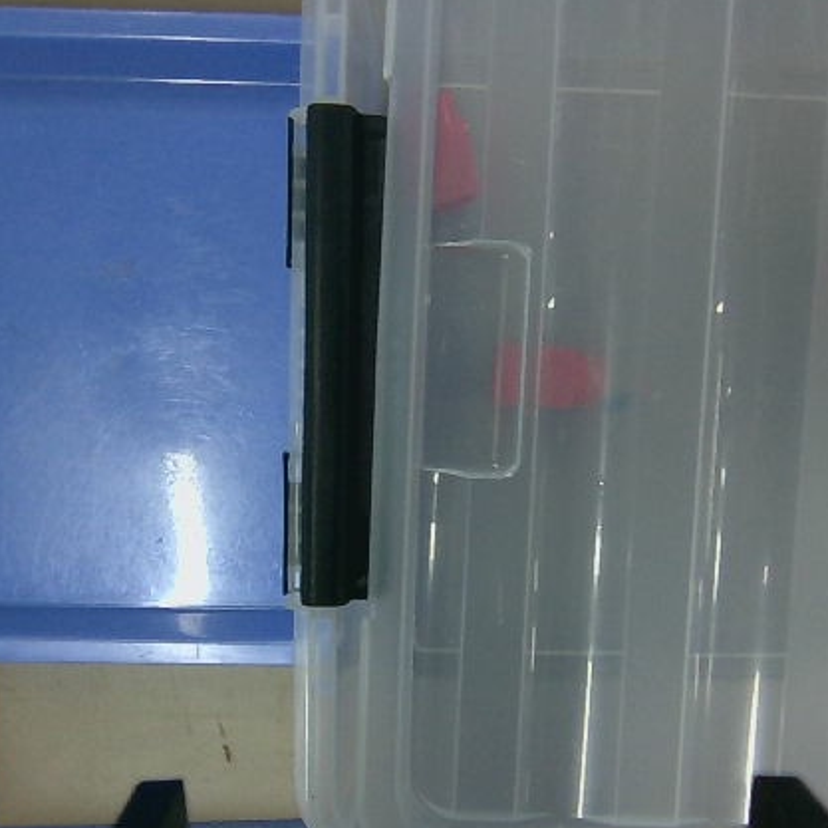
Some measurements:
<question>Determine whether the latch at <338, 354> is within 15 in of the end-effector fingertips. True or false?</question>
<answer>True.</answer>
